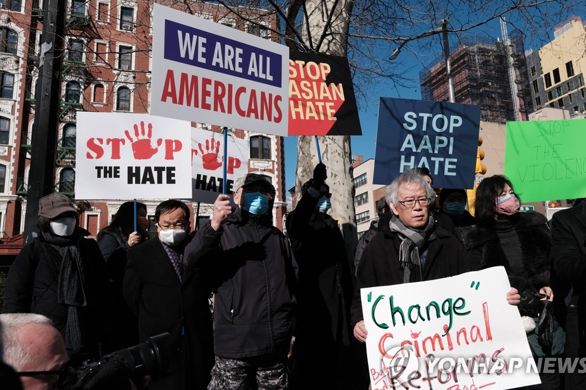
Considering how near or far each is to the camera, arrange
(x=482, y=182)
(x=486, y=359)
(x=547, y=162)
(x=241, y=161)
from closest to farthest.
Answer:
(x=486, y=359) → (x=482, y=182) → (x=547, y=162) → (x=241, y=161)

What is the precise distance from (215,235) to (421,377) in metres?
1.46

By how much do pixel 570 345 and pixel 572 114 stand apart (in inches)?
2548

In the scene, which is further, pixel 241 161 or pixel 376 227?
pixel 241 161

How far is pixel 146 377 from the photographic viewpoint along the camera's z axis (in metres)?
1.61

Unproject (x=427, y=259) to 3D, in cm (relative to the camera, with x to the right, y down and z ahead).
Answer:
(78, 38, 254)

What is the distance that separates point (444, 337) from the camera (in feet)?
7.78

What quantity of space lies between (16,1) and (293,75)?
12.4 feet

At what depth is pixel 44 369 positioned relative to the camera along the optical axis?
1.24 m

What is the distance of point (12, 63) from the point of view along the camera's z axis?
2889 cm

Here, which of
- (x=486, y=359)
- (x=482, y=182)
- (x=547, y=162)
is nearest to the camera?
(x=486, y=359)

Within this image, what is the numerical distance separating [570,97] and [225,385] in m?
74.1

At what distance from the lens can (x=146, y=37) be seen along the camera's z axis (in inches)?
289

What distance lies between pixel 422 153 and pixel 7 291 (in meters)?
3.81

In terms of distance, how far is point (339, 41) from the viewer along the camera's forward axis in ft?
19.1

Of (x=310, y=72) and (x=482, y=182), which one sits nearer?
(x=482, y=182)

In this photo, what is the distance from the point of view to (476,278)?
2.45m

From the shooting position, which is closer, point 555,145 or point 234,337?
point 234,337

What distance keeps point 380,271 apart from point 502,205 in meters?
1.20

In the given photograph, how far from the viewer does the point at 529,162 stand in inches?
169

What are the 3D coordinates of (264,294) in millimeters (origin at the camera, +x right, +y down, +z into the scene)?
(-190, 663, 2910)

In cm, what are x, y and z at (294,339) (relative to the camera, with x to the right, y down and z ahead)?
(2, 140, 424)

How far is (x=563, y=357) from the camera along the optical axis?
122 inches
